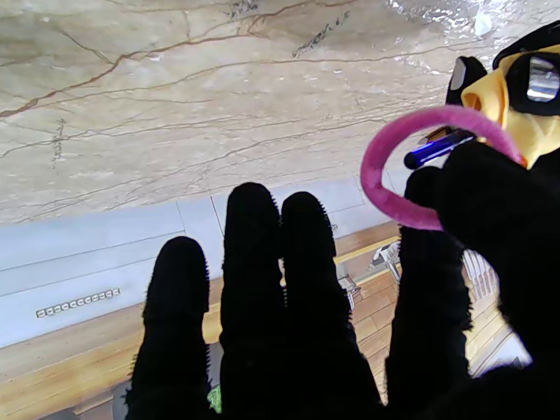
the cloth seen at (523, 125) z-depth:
5 inches
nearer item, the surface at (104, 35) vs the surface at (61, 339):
the surface at (104, 35)
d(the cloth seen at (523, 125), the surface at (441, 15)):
5 inches
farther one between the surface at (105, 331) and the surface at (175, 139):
the surface at (105, 331)
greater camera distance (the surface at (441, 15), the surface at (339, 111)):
the surface at (339, 111)
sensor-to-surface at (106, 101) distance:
9 inches
